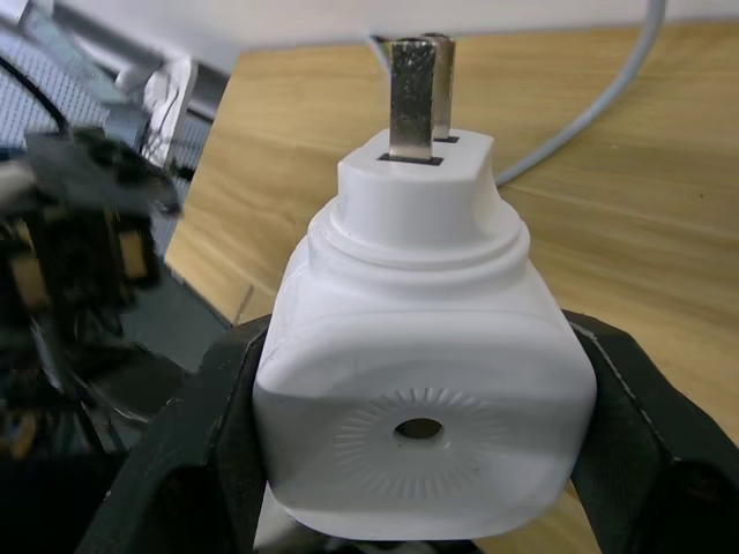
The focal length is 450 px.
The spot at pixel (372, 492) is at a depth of 8.1 centimeters.
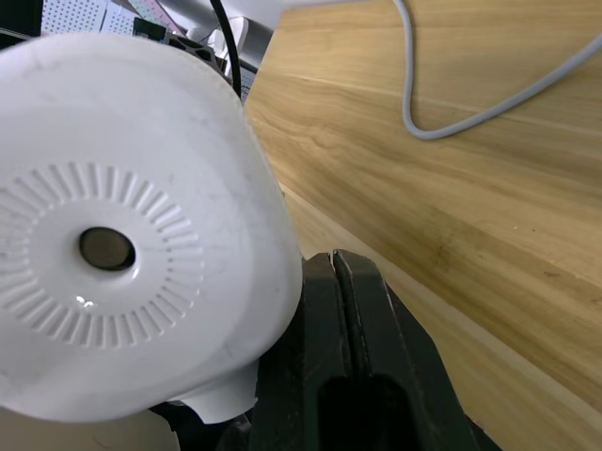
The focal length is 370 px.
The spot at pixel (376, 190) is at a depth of 35.1 centimeters.
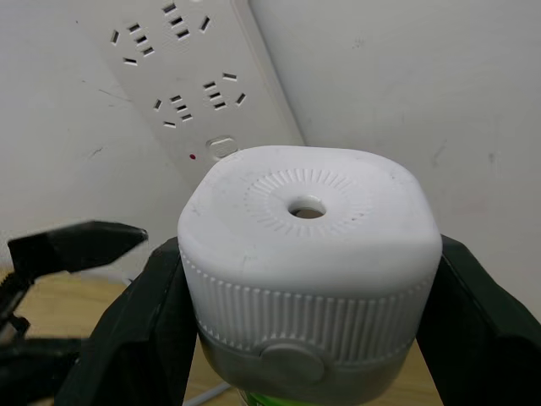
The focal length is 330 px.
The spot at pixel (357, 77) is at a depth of 19.2 centimeters.
